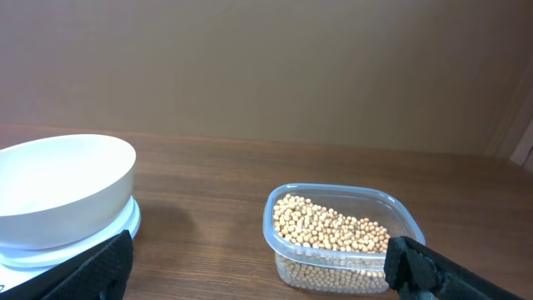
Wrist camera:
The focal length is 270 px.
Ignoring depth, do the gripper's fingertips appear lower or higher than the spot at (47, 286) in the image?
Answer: The gripper's fingertips are higher in the image.
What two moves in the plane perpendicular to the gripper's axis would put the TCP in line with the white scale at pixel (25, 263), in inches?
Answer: Move the gripper 9.1 inches left and 5.4 inches down.
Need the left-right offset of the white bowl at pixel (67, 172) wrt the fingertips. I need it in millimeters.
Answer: Best guess: 266 millimeters left.
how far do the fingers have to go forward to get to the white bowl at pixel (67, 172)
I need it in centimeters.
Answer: 24.2 centimeters more.
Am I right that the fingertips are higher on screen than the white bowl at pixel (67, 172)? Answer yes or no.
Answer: No.
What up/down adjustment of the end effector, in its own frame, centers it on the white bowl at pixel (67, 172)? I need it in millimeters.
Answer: The TCP, moving up or down in the gripper frame to center on the white bowl at pixel (67, 172), needs to go 106 millimeters down.
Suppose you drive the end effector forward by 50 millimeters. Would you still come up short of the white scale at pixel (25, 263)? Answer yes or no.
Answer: yes
